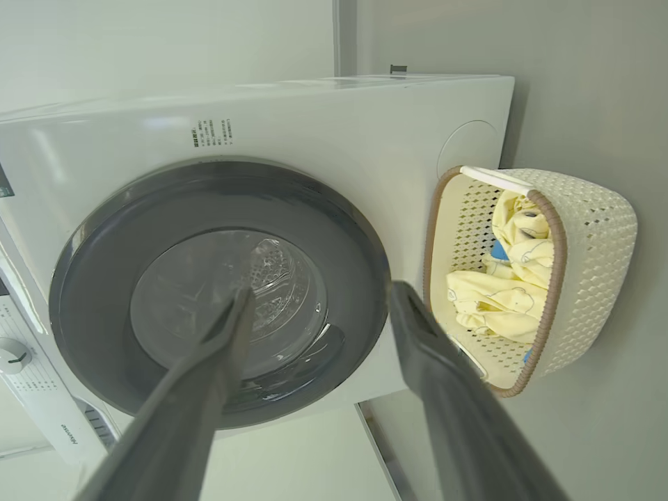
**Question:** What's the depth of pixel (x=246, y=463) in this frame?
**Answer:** Close to 127.7 cm.

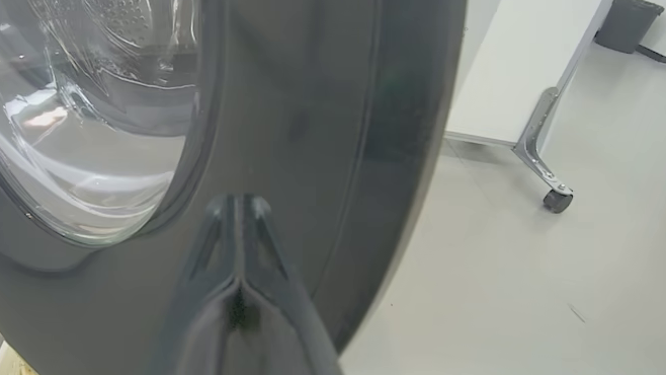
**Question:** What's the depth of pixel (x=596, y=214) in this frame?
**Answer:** Close to 129.3 cm.

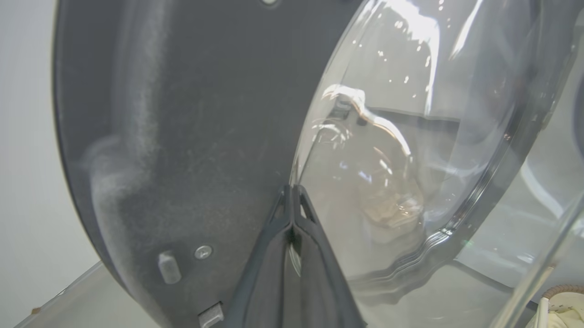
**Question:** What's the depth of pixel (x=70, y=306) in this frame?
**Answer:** Close to 48.2 cm.

